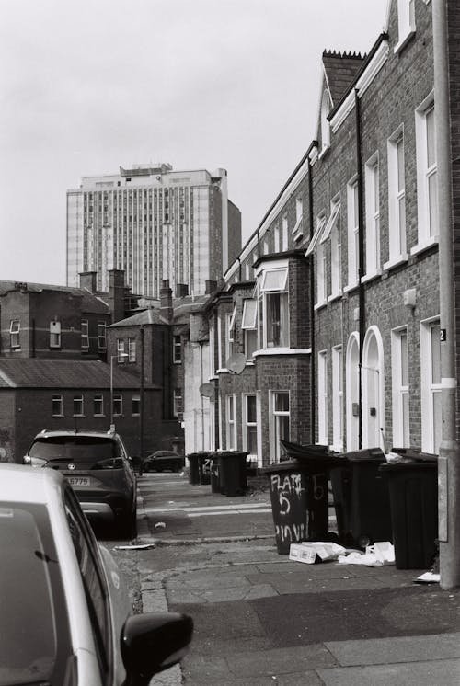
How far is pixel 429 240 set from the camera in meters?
12.3

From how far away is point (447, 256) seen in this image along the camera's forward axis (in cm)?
786

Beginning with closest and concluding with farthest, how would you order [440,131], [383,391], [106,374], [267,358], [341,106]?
1. [440,131]
2. [383,391]
3. [341,106]
4. [267,358]
5. [106,374]

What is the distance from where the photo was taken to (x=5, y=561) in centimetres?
286

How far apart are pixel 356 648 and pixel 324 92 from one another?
17.0 meters

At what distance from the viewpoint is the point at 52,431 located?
13188 millimetres

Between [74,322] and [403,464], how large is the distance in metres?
66.4

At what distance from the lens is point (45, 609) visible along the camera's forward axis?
268 cm

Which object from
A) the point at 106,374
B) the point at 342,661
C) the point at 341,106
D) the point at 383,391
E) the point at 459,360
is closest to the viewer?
the point at 342,661

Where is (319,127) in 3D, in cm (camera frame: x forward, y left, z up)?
(2111, -209, 502)

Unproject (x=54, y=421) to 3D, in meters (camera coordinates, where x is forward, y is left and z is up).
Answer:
(61.31, 11.84, -5.32)

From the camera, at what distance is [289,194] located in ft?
84.4

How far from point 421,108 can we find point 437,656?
29.7 feet

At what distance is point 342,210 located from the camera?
1819cm

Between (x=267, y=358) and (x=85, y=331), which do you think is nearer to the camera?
(x=267, y=358)

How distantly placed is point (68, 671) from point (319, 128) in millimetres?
19709

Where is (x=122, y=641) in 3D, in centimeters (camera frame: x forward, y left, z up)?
(286, 34, -94)

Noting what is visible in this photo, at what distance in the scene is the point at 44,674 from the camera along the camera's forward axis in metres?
2.47

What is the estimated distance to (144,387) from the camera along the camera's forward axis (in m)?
67.2

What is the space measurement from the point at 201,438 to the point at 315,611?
40057 mm

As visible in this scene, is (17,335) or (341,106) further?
(17,335)

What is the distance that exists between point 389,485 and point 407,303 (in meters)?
5.00

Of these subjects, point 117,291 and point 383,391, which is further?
point 117,291
